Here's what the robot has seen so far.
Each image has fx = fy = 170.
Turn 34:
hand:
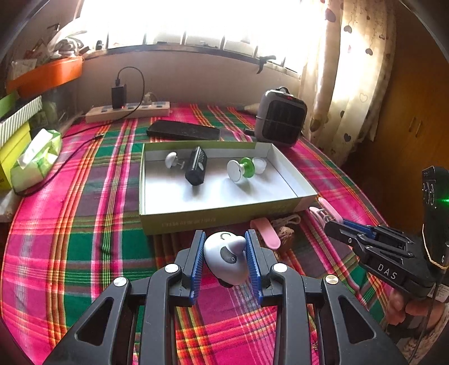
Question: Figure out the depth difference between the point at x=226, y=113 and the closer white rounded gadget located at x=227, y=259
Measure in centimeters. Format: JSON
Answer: {"value_cm": 45}

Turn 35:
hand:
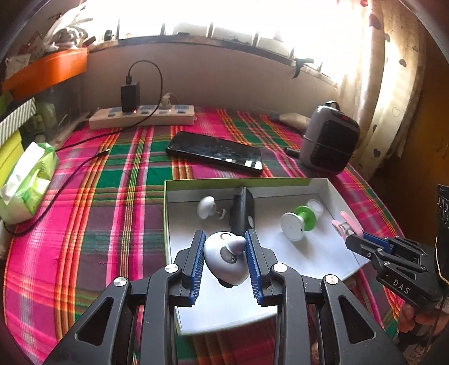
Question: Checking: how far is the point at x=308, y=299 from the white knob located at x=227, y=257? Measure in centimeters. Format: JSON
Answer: {"value_cm": 5}

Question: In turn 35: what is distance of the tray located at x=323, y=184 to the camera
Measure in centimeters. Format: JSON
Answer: {"value_cm": 25}

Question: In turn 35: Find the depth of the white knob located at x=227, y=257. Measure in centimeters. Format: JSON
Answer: {"value_cm": 10}

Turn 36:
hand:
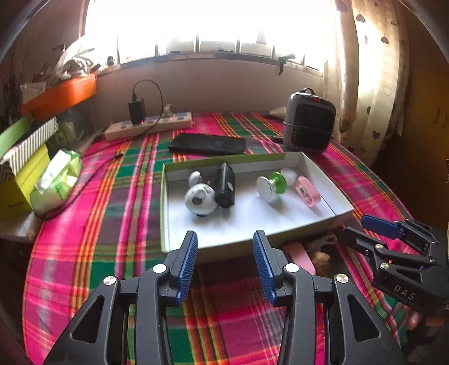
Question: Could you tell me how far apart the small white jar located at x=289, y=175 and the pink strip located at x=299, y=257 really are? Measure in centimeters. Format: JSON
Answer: {"value_cm": 14}

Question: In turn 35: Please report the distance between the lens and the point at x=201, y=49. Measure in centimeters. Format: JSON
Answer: {"value_cm": 37}

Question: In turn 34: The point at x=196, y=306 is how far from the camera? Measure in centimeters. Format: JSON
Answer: {"value_cm": 13}

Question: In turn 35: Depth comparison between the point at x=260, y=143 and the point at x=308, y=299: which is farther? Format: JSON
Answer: {"value": "point at x=260, y=143"}

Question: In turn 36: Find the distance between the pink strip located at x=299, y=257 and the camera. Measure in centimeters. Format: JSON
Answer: {"value_cm": 15}

